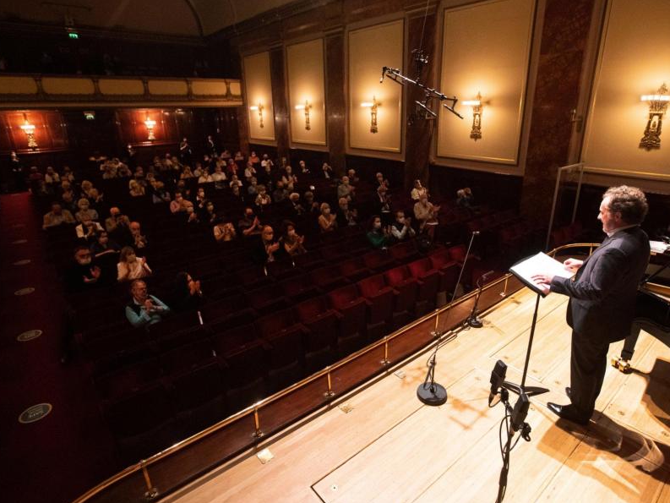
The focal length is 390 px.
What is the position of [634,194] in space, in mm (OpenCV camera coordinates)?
(1740, -332, 2168)

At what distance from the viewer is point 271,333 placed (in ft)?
14.1

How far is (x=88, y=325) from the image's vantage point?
177 inches

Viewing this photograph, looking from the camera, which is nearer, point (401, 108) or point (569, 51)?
point (569, 51)

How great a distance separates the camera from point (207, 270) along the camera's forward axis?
5851 mm

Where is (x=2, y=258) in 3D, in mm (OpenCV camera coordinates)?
(-6645, 137, 8103)

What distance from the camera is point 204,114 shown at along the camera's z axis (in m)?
20.0

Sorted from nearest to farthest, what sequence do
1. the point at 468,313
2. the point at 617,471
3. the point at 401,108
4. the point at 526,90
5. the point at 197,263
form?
the point at 617,471 < the point at 468,313 < the point at 197,263 < the point at 526,90 < the point at 401,108

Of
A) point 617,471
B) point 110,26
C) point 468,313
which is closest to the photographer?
point 617,471

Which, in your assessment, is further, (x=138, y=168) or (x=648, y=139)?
(x=138, y=168)

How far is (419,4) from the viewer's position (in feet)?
33.4

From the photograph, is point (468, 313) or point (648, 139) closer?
point (468, 313)

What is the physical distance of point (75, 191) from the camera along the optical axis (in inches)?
419

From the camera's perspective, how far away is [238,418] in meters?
2.76

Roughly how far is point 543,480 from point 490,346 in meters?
1.50

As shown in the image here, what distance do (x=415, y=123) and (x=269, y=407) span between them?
31.7 ft

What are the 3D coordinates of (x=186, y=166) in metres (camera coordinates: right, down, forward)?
(-5.06, -2.92, 13.52)

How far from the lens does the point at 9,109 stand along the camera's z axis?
13259mm

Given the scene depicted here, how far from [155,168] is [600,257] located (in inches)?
573

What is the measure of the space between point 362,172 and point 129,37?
12.4 meters

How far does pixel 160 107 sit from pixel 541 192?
49.9 feet

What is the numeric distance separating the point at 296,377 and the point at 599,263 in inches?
124

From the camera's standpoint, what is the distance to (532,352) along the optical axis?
3.75m
